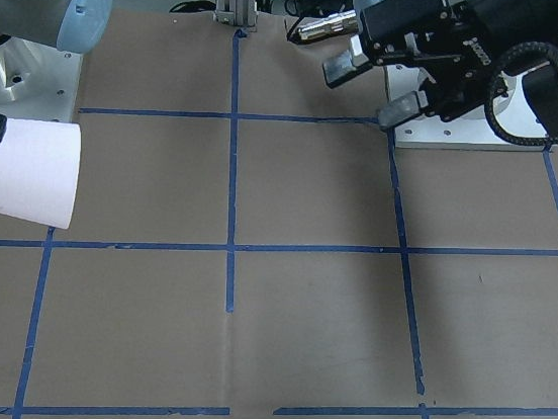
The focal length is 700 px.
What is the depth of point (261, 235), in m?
0.984
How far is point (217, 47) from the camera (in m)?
1.158
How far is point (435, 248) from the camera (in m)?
0.985
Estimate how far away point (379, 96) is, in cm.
112.7
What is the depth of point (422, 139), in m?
1.080
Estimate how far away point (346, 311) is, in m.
0.931
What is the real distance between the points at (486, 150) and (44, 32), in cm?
65.5
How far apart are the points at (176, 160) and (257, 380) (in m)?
0.371
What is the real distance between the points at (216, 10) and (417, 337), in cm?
65.4
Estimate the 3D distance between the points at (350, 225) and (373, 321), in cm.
15.4
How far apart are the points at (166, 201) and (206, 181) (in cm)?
7.0
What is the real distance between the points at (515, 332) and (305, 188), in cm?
35.7
